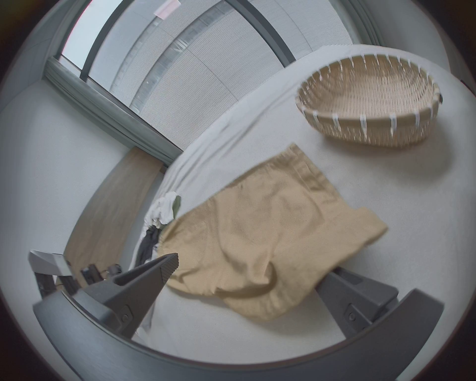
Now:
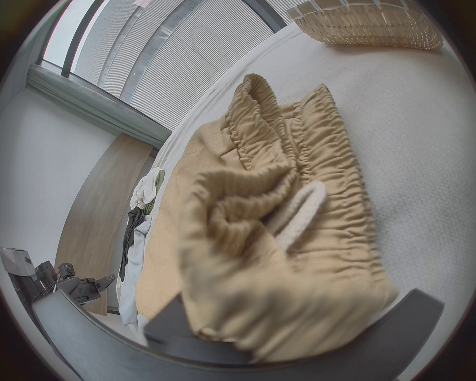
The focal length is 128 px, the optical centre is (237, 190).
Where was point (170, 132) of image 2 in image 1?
[180, 151]
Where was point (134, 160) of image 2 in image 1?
[145, 174]
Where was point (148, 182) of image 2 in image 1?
[165, 205]
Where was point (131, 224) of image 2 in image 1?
[149, 240]
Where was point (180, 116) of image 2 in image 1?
[191, 138]
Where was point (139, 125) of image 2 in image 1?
[152, 142]
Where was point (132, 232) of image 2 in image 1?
[150, 247]
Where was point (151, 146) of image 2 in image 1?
[162, 162]
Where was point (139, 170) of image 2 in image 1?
[150, 184]
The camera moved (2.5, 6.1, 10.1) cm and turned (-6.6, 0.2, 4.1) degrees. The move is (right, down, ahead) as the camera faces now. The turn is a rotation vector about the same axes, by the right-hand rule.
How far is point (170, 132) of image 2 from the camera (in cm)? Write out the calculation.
Same point in image 1: (180, 151)
Lens distortion: too large to triangulate
Estimated depth ≈ 114.1 cm
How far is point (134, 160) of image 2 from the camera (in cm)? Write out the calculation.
Same point in image 1: (145, 174)
Lens distortion: too large to triangulate
Estimated depth ≈ 98.0 cm
